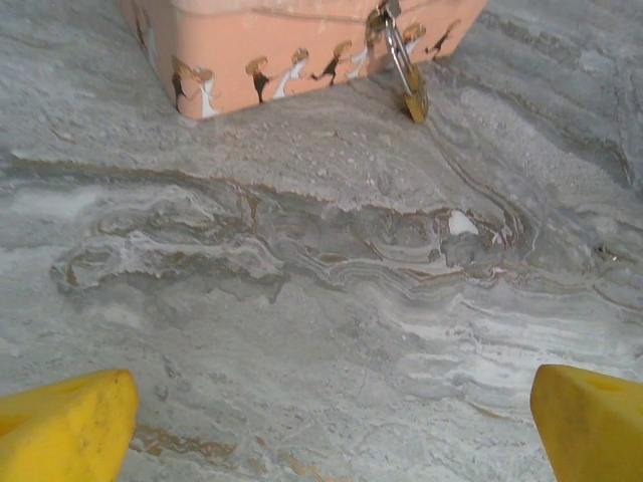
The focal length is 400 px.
is the pink box located at (291,61) left of the jaws
(Y/N)
Y.

Which way is the padlock located at (413,98) from the fingertips, left or right, and how far in cm?
5.4 centimeters right.

In the camera's picture, would you move the gripper up or down to point at the padlock located at (413,98)?
Up.

Along the approach direction, how far is the pink box located at (291,61) past the fingertips in cm?
17.9 centimeters.

